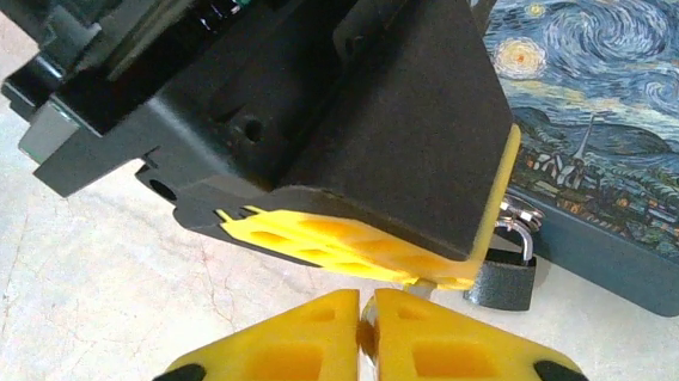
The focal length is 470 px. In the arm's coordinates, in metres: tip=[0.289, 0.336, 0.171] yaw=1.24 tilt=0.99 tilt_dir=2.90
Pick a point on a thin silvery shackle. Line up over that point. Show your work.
Thin silvery shackle: pixel (527, 238)
Spot straight below the gripper: (414, 370)
Gap right in the picture ≈ 0.056 m
Gap up in the picture ≈ 0.049 m
Picture right, in the arm's axes = (cos(yaw), sin(yaw)) = (cos(1.24), sin(1.24)) = (0.325, 0.946)
Picture up, in the arm's axes = (-sin(yaw), cos(yaw)) = (-0.946, 0.325)
Move = gap right × picture right + gap up × picture up = 0.056 × (0.325, 0.946) + 0.049 × (-0.946, 0.325) = (-0.028, 0.069) m
Target = tip + move = (0.289, 0.336) + (-0.028, 0.069) = (0.261, 0.405) m
Distance to move = √((-0.028)² + 0.069²) = 0.074 m
Lined up to begin with (within 0.02 m)? 0.074 ≥ 0.02, so no
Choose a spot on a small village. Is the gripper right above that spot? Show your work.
Small village: pixel (622, 196)
Spot straight below the gripper: (414, 370)
Gap right in the picture ≈ 0.086 m
Gap up in the picture ≈ 0.052 m
Picture right, in the arm's axes = (cos(yaw), sin(yaw)) = (cos(1.24), sin(1.24)) = (0.325, 0.946)
Picture up, in the arm's axes = (-sin(yaw), cos(yaw)) = (-0.946, 0.325)
Move = gap right × picture right + gap up × picture up = 0.086 × (0.325, 0.946) + 0.052 × (-0.946, 0.325) = (-0.021, 0.098) m
Target = tip + move = (0.289, 0.336) + (-0.021, 0.098) = (0.268, 0.434) m
Distance to move = √((-0.021)² + 0.098²) = 0.100 m
Lined up (within 0.02 m)? 0.100 ≥ 0.02, so no
